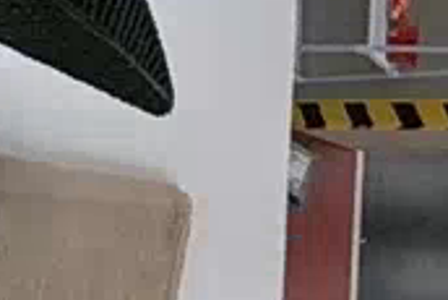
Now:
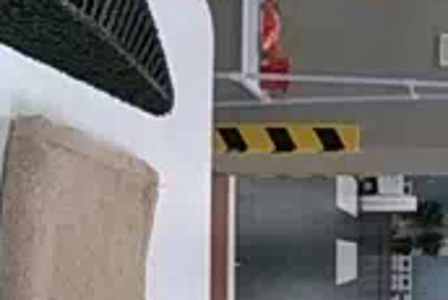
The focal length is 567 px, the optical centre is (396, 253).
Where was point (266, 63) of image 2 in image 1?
[395, 34]
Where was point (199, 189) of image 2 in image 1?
[269, 206]
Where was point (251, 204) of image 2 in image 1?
[379, 180]
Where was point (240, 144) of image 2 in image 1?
[366, 120]
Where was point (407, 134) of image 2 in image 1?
out of view
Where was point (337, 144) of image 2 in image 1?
out of view
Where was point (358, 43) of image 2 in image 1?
out of view
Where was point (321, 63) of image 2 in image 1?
out of view
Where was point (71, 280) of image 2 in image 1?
out of view
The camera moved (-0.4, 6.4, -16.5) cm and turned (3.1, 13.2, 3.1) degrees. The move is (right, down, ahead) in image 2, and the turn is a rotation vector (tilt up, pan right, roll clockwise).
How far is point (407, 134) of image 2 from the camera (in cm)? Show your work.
In image 1: out of view, so can't triangulate
Estimated depth ≈ 211.6 cm
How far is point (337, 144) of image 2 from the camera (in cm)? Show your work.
In image 1: out of view, so can't triangulate
Estimated depth ≈ 215.3 cm
